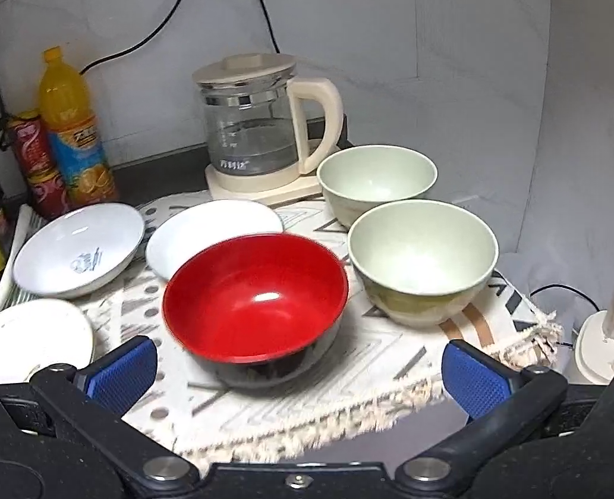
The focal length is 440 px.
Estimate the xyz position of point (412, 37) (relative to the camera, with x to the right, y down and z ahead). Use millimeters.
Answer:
(205, -405, 765)

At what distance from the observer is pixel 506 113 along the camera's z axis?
943mm

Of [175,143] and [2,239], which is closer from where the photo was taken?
[2,239]

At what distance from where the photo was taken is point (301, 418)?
0.371 metres

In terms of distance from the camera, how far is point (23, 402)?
3.03 inches

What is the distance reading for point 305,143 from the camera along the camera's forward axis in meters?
0.624

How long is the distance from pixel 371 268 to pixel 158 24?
1.652 ft

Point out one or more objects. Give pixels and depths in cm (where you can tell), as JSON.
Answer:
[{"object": "kettle", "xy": [253, 128], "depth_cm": 57.3}, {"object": "small white plate", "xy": [214, 229]}, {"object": "red bowl", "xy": [256, 301], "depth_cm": 45.3}, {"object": "flower plate", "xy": [30, 330], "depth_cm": 44.2}]

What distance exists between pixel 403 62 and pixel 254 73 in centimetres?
38.7

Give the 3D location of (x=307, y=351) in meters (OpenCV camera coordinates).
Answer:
(0.000, 0.081, 0.344)

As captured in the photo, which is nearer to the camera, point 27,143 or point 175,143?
point 27,143

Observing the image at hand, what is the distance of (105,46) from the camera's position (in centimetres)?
59.9

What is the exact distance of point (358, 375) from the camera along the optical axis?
1.297 ft

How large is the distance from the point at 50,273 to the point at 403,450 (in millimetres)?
507

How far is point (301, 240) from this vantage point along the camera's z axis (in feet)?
1.423

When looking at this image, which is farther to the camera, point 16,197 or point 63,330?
point 16,197

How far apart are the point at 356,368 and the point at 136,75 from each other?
0.565m

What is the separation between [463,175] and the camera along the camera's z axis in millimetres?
1002
